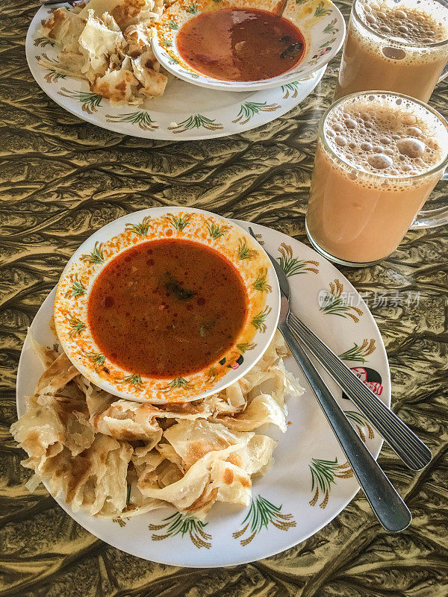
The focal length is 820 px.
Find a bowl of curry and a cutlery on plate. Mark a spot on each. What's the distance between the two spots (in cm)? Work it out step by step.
Bowl of curry: pixel (166, 306), depth ≈ 55.3 cm
Cutlery on plate: pixel (347, 435), depth ≈ 51.0 cm
Offset in the image plane ≈ 14.1 cm
Depth offset = 55.3 − 51.0 = 4.3 cm
Straight-line distance = √(offset in the image plane² + depth offset²) = √(14.1² + 4.3²) = 14.7 cm
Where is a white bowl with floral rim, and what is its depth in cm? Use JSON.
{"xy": [148, 232], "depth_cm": 57.9}
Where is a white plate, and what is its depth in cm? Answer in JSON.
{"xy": [292, 451], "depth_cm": 52.3}
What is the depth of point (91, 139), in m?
0.702
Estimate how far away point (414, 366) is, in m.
0.580
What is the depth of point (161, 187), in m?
0.674
